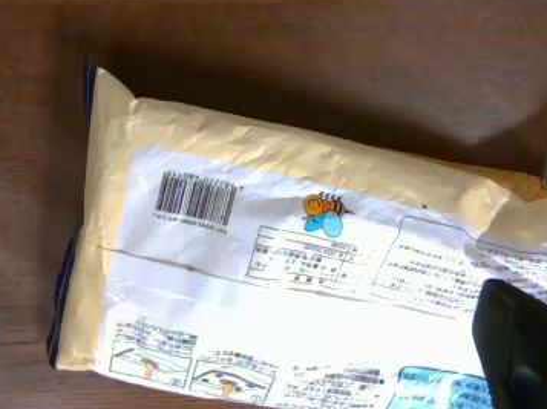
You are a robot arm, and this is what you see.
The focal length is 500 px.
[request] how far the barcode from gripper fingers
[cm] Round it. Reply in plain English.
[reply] From the fingertips, the distance to the barcode comes to 7 cm.
